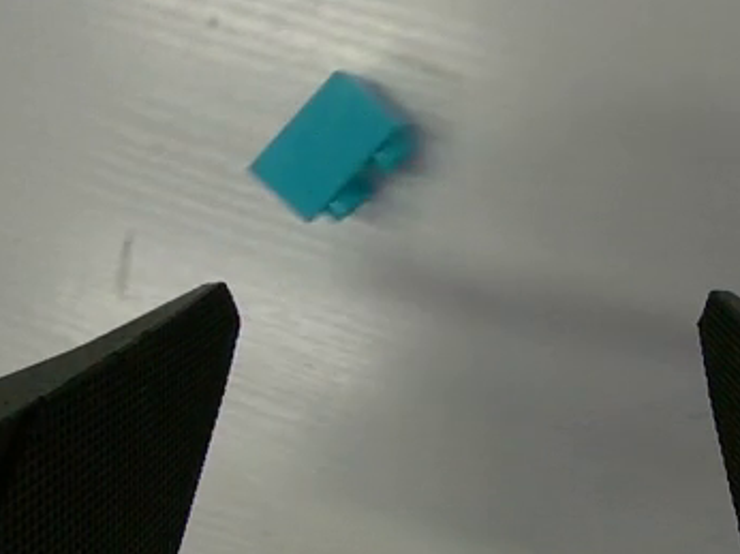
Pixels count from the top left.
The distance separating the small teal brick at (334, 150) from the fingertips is 0.060 m.
